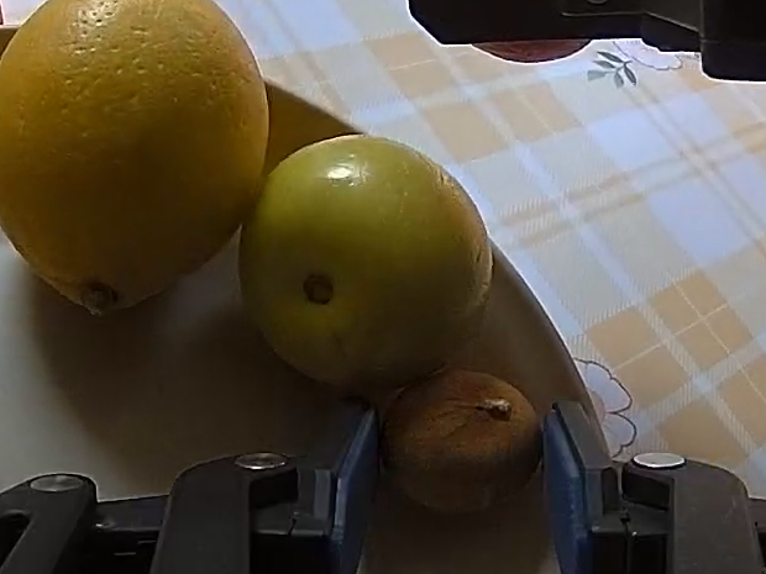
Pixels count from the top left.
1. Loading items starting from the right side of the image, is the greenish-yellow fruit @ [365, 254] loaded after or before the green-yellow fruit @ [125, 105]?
Before.
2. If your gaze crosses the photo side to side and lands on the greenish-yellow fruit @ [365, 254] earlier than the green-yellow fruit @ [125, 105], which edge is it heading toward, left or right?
Left.
